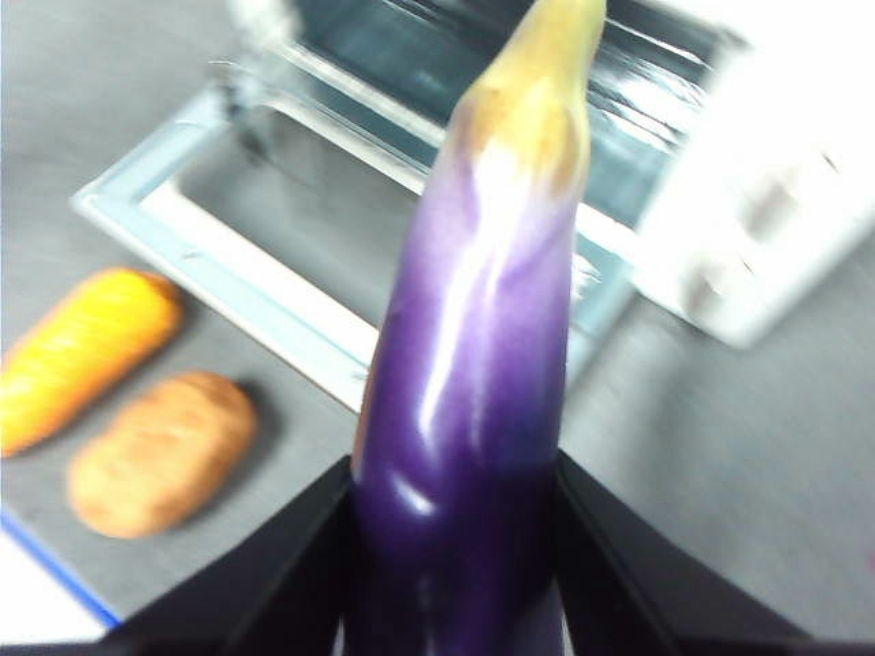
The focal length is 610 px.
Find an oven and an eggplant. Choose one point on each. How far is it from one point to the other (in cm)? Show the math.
Oven: at (738, 205), depth ≈ 26.4 cm
Eggplant: at (472, 371), depth ≈ 8.8 cm
Offset in the image plane ≈ 13.4 cm
Depth offset = 26.4 − 8.8 = 17.6 cm
Straight-line distance = √(offset in the image plane² + depth offset²) = √(13.4² + 17.6²) = 22.1 cm
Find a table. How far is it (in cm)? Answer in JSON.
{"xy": [111, 82], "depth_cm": 46.4}
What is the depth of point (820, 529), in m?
0.332
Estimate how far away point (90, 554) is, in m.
0.325
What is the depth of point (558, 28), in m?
0.101
